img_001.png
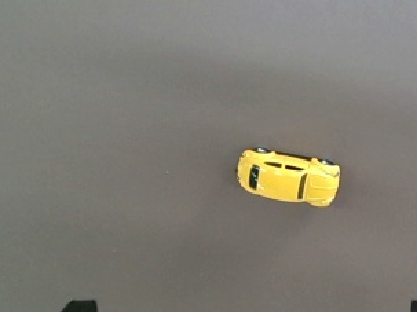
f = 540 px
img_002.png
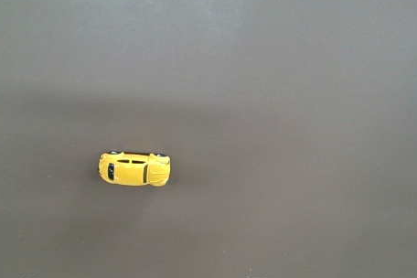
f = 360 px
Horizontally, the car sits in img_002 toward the left.
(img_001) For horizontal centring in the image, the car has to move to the left.
